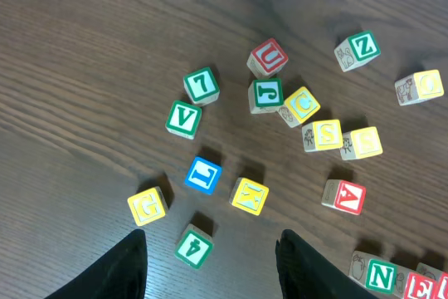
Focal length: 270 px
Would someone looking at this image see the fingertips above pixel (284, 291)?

yes

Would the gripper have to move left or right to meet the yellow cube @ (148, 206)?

left

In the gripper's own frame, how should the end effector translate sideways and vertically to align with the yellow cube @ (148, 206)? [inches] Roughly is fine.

left by 2 in, down by 4 in

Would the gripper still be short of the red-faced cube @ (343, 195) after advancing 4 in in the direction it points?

yes

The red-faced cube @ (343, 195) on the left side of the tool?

no

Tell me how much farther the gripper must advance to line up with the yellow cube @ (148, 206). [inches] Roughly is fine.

6 in

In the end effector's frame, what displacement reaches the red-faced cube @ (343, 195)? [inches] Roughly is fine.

right by 5 in, down by 4 in, forward by 6 in

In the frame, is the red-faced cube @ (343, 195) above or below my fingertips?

above

